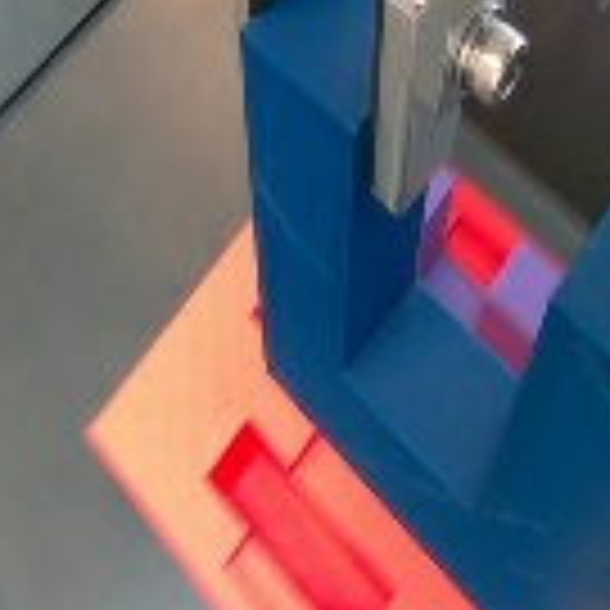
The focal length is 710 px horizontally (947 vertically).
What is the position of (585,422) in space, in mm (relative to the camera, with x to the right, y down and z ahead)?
(46, 14, 116)

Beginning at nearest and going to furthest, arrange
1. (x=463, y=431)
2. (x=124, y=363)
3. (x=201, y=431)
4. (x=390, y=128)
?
1. (x=390, y=128)
2. (x=463, y=431)
3. (x=201, y=431)
4. (x=124, y=363)

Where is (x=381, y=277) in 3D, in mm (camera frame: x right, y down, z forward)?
(18, -5, 165)

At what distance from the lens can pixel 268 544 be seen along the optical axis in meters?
0.412

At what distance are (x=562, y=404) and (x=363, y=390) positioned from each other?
0.063 m

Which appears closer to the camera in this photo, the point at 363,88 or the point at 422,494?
the point at 363,88

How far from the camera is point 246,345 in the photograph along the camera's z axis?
40.2 cm

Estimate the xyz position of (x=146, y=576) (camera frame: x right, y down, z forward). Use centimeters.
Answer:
(-9.2, 11.9, 41.9)

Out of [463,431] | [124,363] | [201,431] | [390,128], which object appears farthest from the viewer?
[124,363]

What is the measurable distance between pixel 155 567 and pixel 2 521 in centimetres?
9.9

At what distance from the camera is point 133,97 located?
1.712 ft

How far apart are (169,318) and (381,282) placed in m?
0.319

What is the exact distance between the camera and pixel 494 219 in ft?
1.370

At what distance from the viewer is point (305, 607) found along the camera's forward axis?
36.3 centimetres

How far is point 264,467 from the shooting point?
42.5 centimetres

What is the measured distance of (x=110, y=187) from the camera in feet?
1.639

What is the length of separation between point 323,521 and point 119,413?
125mm

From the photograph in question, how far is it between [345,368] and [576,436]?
6.6 cm

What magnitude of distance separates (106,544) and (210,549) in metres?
0.090

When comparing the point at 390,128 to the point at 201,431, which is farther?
the point at 201,431

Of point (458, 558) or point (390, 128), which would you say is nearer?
point (390, 128)

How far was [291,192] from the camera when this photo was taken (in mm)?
149

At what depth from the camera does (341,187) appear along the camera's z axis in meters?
0.135
